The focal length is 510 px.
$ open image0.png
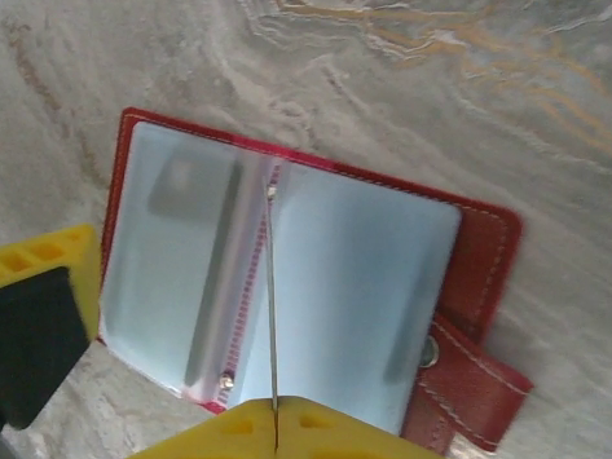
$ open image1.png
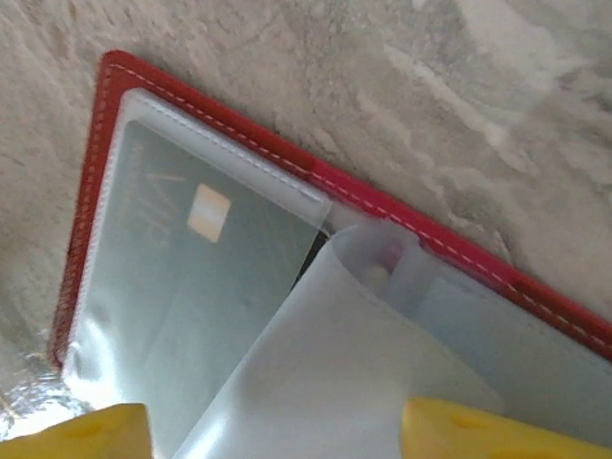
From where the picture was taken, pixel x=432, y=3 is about 0.09 meters away.
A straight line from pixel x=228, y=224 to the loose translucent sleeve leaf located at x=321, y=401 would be 0.04 meters long.
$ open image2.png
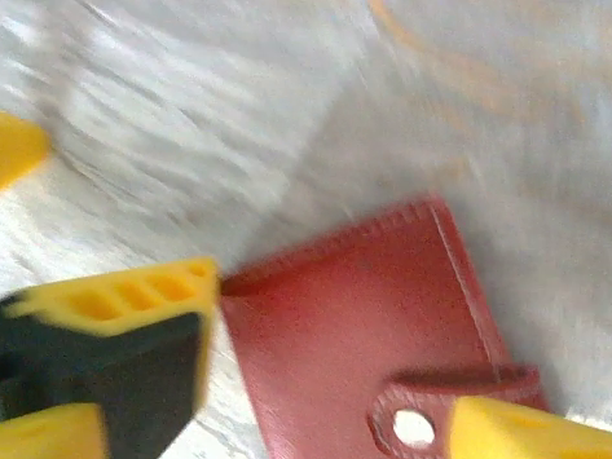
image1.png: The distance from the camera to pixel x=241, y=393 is 0.10 meters.
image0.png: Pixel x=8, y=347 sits 0.14 meters from the camera.
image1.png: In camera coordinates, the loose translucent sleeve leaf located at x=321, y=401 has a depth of 0.10 meters.
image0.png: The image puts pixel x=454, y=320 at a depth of 0.15 meters.
